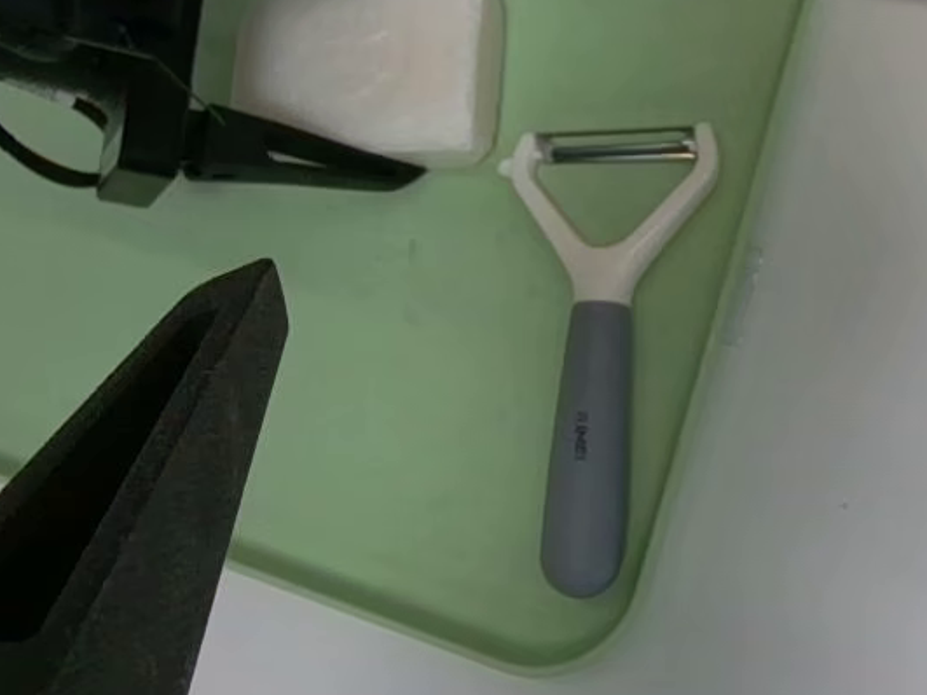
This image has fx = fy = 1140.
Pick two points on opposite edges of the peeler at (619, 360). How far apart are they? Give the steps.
True size ≈ 11.9 cm
Edge pixels: (608, 133), (628, 513)
Size in pixels = √((628 - 608)² + (513 - 133)²) = 381 px
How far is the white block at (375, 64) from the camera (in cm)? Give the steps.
True size ≈ 8.9 cm
Edge pixels: (236, 56), (500, 72)
Size in pixels = √((500 - 236)² + (72 - 56)²) = 264 px
Depth = focal length × true size / size in pixels = 1140 × 8.9 / 264 = 38.4 cm
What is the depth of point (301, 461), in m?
0.37
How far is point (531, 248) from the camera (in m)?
0.36
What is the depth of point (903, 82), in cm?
34.0
